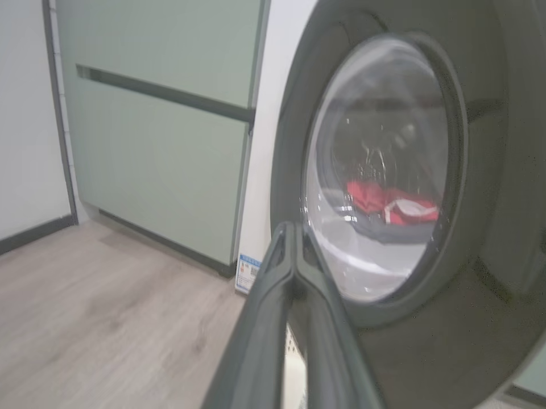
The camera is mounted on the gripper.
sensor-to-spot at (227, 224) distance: 29.0 inches.
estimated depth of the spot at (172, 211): 31.9 inches.
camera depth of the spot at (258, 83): 22.3 inches.
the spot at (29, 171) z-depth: 33.1 inches.
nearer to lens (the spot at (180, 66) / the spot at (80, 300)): The spot at (180, 66).
